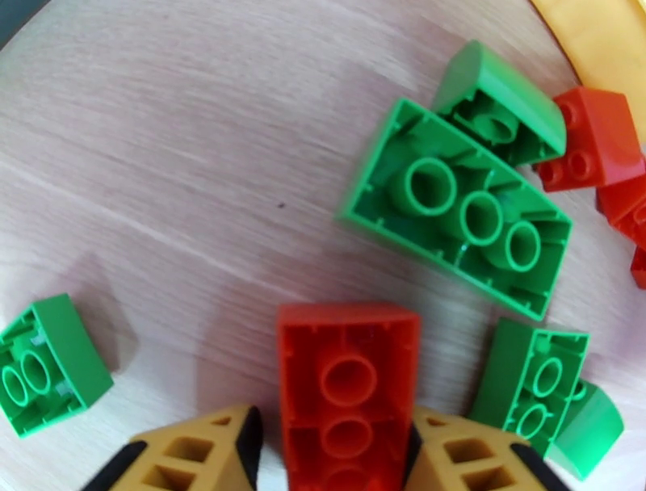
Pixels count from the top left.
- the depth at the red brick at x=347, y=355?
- About 0.072 m.
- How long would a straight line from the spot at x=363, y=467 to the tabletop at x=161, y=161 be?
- About 0.099 m.
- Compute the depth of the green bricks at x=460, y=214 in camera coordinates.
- About 0.076 m.
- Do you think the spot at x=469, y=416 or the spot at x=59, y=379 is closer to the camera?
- The spot at x=59, y=379.
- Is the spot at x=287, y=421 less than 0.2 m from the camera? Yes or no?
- Yes.
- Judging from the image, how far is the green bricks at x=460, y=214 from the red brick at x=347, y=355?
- About 0.042 m.
